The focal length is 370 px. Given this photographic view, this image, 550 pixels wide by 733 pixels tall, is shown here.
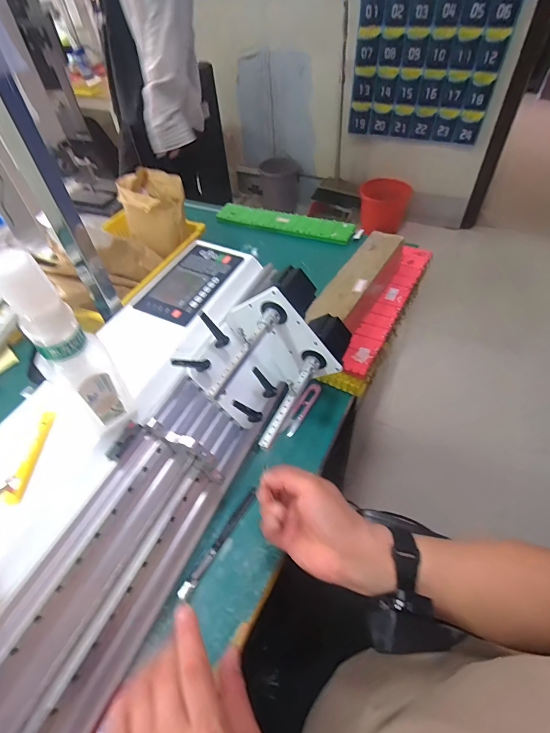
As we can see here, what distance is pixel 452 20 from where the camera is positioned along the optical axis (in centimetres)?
149.6

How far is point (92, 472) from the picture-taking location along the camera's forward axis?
1.320ft

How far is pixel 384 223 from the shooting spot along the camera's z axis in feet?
6.666

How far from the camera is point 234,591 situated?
0.431 metres

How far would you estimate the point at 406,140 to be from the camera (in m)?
1.873

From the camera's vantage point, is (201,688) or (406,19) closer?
(201,688)

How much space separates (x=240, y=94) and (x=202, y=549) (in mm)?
2377

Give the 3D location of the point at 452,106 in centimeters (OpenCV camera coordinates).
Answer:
(79.9, -116.7, 167.2)

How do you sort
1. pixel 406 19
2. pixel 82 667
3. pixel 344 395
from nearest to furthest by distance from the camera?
pixel 82 667, pixel 344 395, pixel 406 19

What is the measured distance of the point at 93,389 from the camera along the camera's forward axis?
14.34 inches

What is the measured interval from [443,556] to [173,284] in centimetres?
48.4

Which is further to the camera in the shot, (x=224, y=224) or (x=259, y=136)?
(x=259, y=136)

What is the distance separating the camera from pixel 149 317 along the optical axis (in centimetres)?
51.8

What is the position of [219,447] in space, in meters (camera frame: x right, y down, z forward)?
(-0.074, 0.107, 0.492)

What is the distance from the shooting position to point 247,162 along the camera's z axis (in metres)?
2.300

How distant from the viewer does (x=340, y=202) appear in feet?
6.903

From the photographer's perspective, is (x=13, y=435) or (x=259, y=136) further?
(x=259, y=136)

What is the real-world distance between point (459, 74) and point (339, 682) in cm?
210.5

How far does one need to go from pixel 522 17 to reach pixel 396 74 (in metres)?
0.484

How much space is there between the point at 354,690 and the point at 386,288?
1.866 ft

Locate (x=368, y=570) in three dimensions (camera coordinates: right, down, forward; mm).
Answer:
(87, 190, 347)

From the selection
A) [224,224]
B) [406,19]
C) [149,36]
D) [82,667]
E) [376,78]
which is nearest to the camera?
[82,667]

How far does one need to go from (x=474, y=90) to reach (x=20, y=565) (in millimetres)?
2140
